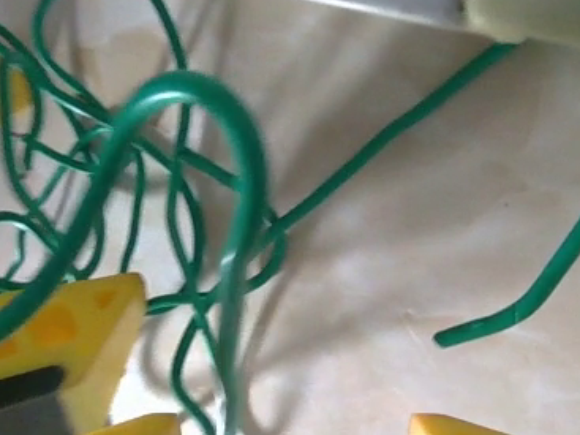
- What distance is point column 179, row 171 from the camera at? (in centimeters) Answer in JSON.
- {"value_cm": 16.6}
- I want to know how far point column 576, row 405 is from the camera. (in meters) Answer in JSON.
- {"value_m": 0.117}
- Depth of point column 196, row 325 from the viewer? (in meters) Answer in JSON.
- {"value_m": 0.169}
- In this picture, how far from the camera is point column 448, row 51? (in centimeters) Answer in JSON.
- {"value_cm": 12.3}
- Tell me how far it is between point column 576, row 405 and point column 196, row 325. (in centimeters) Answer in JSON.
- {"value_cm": 9.5}
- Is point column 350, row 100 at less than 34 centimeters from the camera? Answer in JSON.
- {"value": true}
